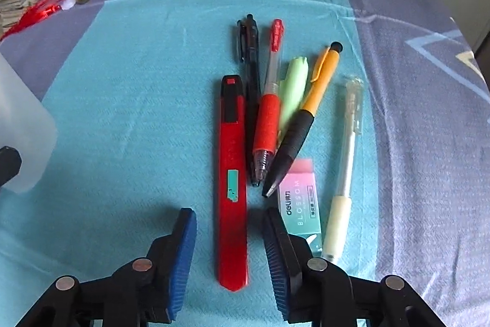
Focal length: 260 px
**Question:** dist the dark pen at (248, 33) to the green highlighter at (291, 93)? No need to be exact.
**Answer:** 6 cm

